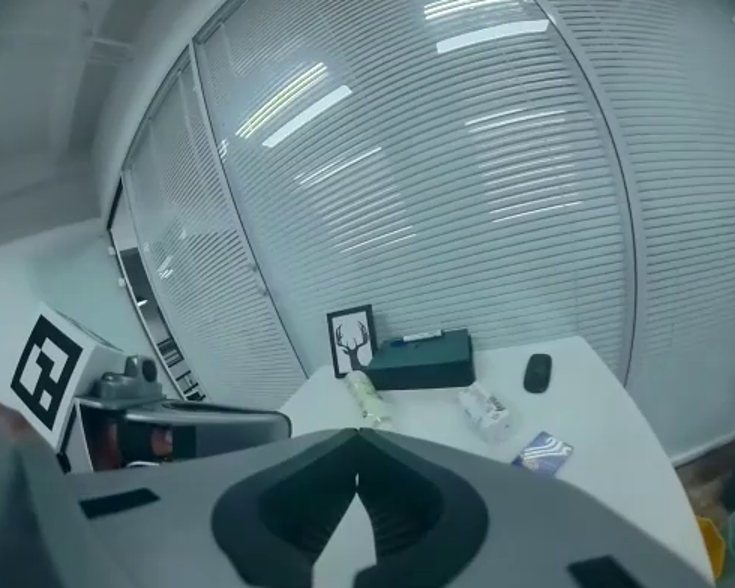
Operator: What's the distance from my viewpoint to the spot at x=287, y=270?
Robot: 0.725 meters
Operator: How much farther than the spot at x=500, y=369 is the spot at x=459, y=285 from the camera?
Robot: 0.105 meters
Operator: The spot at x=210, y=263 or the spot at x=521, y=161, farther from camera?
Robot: the spot at x=210, y=263
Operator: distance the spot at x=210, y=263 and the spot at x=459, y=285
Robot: 0.963 meters
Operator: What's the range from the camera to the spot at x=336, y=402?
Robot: 0.518 meters
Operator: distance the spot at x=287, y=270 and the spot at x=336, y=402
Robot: 0.445 meters
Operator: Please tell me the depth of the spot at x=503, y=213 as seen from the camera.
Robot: 0.463 meters
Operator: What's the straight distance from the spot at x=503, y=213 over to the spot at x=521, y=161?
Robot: 0.127 meters
